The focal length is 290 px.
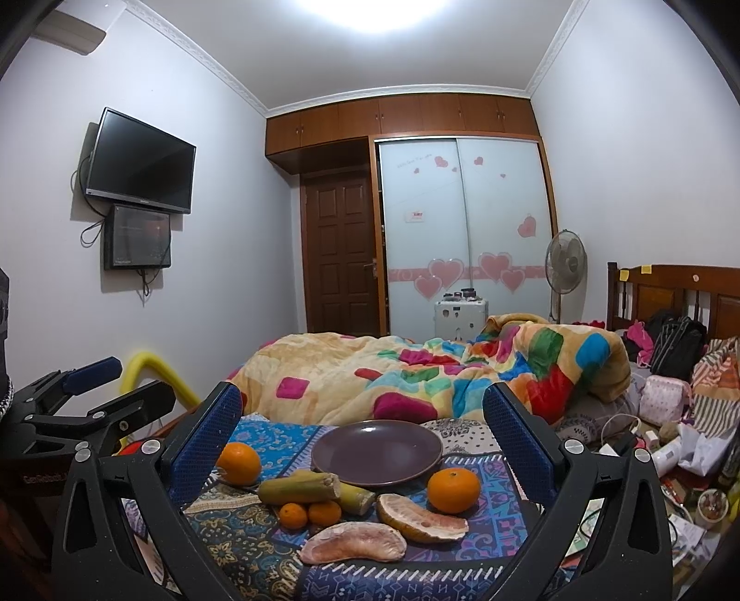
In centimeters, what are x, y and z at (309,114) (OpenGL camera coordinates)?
(-49.6, 179.9, -221.8)

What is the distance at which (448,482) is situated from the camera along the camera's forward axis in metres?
0.267

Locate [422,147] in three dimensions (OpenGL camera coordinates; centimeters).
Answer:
(51.6, 135.2, -212.2)

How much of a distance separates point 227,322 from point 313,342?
1.091 meters

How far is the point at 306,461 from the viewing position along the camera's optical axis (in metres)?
0.396

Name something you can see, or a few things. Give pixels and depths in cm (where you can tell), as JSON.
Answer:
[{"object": "patterned cloth", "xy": [222, 545]}, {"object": "purple plate", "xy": [377, 451], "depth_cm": 41.2}]

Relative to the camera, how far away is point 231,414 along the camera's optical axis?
3.85 inches

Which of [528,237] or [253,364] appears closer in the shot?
[253,364]

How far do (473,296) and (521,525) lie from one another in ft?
6.136

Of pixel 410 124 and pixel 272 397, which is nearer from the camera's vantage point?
pixel 272 397

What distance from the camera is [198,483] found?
6.8 centimetres

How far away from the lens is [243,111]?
1.887 meters

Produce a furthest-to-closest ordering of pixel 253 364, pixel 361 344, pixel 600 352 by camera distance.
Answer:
pixel 361 344 > pixel 253 364 > pixel 600 352

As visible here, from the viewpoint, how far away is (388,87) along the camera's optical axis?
79.54 inches

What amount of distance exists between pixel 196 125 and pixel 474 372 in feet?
6.867

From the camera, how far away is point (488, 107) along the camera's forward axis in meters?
1.904

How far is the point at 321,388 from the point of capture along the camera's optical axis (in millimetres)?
776

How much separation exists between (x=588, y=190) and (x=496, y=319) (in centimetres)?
125.5
